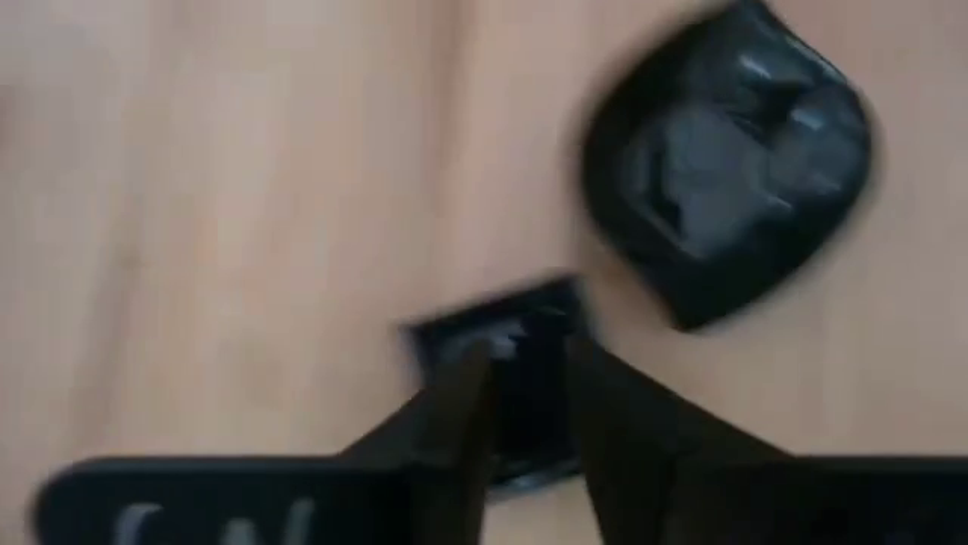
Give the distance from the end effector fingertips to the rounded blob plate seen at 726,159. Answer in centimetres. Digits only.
9.1

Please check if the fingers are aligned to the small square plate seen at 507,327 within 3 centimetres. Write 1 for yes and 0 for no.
1

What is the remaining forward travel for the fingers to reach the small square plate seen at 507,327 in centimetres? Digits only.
5.3

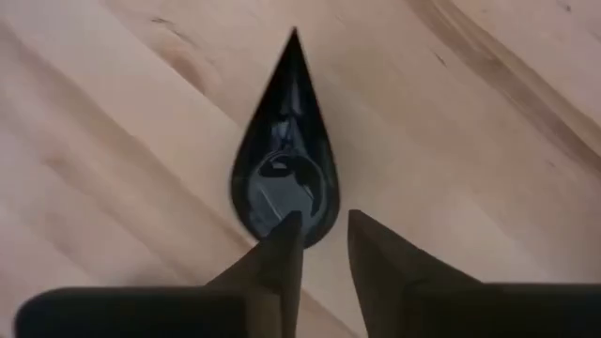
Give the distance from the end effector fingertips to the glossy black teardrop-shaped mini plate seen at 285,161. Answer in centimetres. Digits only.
3.5

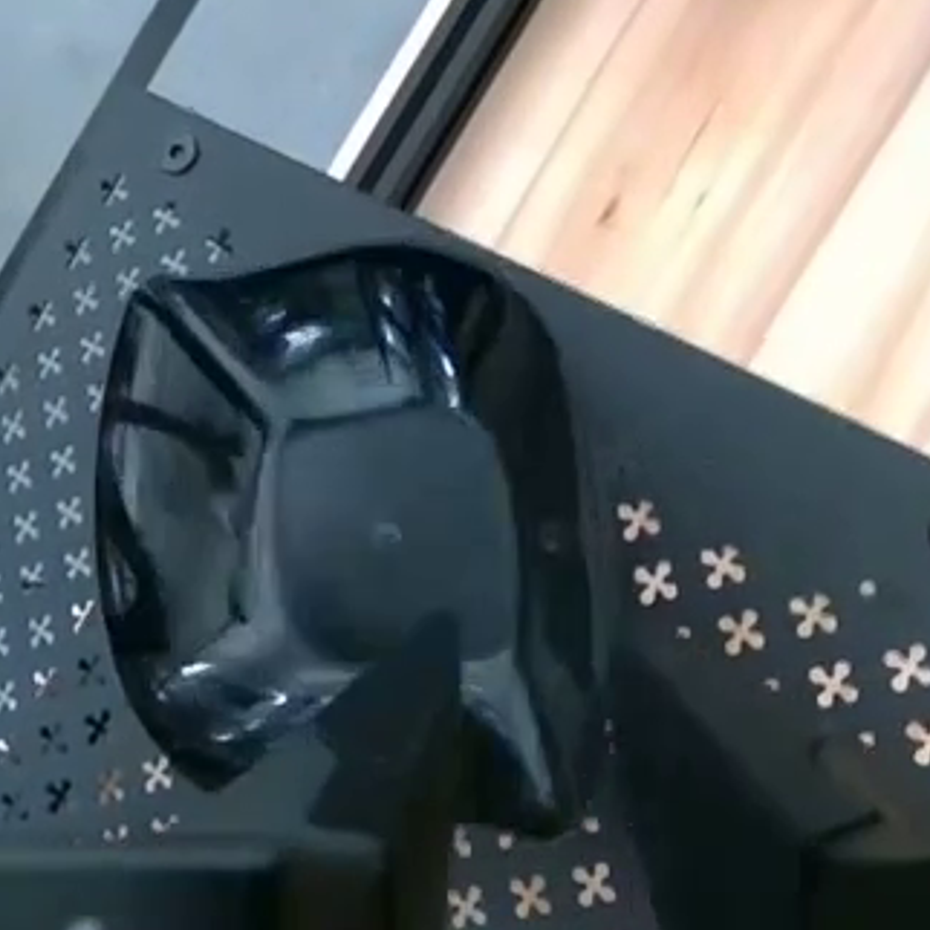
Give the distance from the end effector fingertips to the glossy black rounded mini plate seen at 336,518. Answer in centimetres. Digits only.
5.4

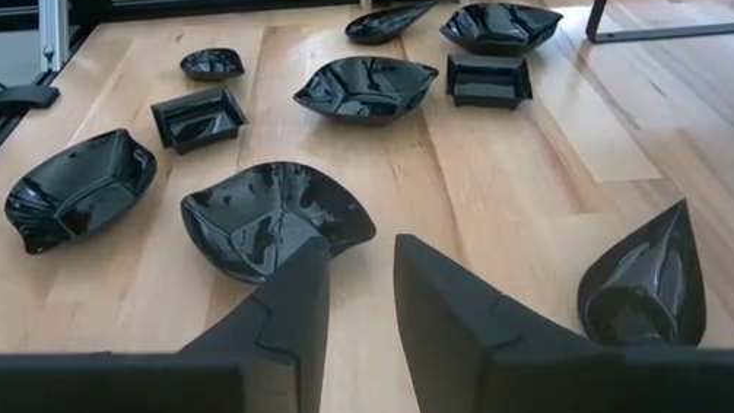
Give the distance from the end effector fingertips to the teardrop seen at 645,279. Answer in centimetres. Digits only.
19.2

